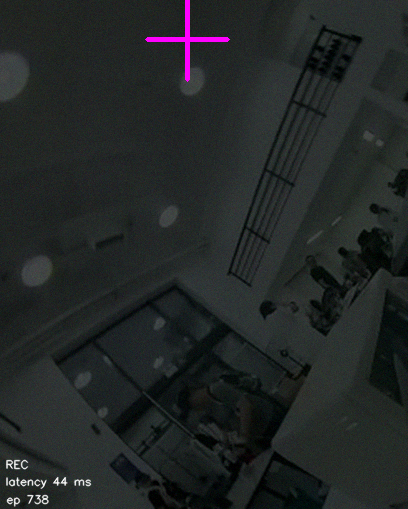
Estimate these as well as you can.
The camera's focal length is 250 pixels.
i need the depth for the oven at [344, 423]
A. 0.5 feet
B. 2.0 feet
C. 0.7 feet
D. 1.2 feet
C

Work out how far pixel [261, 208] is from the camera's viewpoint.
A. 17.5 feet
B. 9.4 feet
A

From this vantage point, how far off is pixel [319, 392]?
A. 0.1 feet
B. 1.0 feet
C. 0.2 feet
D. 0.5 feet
B

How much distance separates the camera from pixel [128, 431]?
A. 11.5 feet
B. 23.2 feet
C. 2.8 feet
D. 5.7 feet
A

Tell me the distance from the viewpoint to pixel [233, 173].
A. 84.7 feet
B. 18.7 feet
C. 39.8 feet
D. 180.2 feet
B

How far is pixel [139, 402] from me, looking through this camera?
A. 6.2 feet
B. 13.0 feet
B

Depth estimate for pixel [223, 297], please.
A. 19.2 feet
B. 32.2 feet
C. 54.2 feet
A

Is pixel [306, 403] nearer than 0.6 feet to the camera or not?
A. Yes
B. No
B

